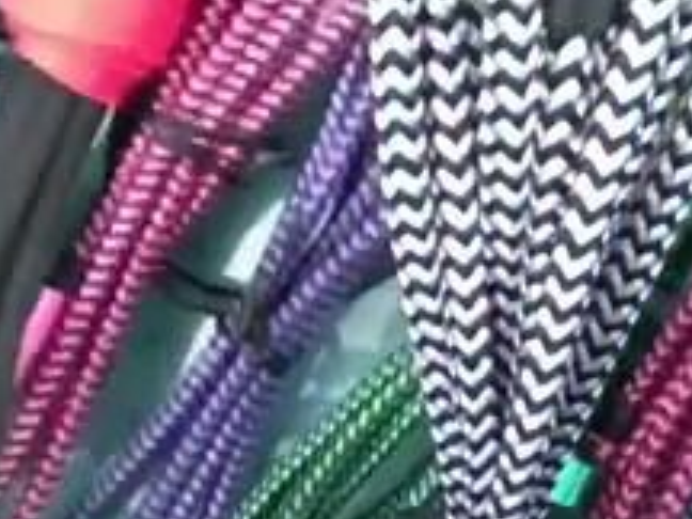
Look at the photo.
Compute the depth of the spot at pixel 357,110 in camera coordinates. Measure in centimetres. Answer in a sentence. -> The camera is 13.8 centimeters from the spot at pixel 357,110.
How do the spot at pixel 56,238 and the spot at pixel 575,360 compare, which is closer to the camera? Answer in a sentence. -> Pretty sure it's the spot at pixel 575,360.
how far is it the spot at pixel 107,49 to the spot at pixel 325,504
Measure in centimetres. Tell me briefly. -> Somewhere around 7.0 centimeters.
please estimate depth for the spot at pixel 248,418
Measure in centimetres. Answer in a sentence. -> Its depth is about 15.3 centimeters.
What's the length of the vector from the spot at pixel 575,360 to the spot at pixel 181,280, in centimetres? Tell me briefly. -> roughly 8.4 centimeters
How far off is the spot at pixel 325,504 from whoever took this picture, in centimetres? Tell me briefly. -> Approximately 14.3 centimeters.
